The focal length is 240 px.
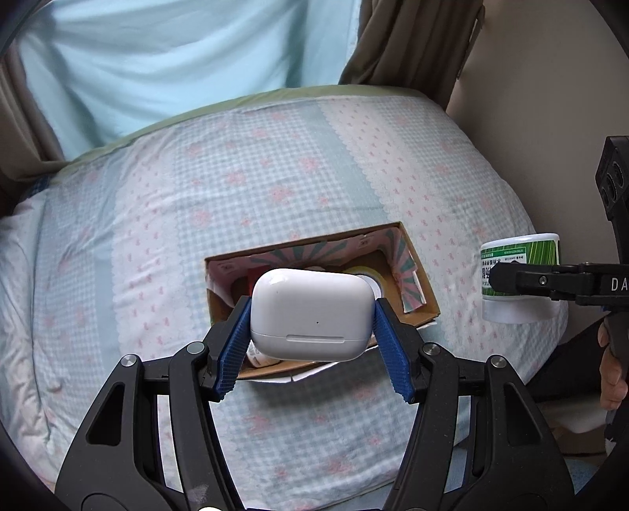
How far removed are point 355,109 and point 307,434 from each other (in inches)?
32.03

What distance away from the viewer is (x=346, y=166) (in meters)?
0.549

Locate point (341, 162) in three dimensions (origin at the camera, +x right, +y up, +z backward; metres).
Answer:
(0.065, 0.185, -0.553)

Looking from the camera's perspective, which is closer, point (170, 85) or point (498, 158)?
point (170, 85)

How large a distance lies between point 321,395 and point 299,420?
5.8 cm

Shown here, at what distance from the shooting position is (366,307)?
0.340ft

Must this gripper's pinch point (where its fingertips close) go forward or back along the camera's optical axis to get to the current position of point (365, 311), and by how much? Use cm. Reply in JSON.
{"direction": "back", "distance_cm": 2.8}

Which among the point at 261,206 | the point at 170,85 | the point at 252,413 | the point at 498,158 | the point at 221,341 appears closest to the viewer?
the point at 221,341

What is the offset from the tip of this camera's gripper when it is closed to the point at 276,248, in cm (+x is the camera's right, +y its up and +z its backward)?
(-5.5, 2.3, -21.6)

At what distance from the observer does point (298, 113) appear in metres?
0.625

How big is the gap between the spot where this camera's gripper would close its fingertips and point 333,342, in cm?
3.5

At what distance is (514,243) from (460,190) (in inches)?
21.22

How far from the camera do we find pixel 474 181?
581mm

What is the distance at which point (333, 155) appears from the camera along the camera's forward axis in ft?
1.841

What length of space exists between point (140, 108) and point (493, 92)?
1393 millimetres

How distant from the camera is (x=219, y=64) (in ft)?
2.182

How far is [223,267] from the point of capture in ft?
1.161

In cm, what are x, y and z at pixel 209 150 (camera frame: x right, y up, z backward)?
(-26.3, 22.6, -53.8)

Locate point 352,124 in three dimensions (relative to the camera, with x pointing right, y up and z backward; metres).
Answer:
(0.107, 0.329, -0.623)

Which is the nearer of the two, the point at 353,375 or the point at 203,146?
the point at 353,375

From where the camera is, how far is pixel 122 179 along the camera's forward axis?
1.572ft

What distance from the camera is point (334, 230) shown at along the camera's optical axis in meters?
0.475

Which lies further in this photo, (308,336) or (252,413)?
(252,413)

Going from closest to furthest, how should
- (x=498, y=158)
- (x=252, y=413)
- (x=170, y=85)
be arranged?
1. (x=252, y=413)
2. (x=170, y=85)
3. (x=498, y=158)

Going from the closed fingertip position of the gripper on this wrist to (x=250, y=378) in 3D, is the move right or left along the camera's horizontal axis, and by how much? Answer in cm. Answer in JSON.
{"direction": "left", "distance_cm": 8.1}

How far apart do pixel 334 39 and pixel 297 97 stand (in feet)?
1.295

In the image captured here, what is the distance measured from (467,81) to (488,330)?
96.9cm
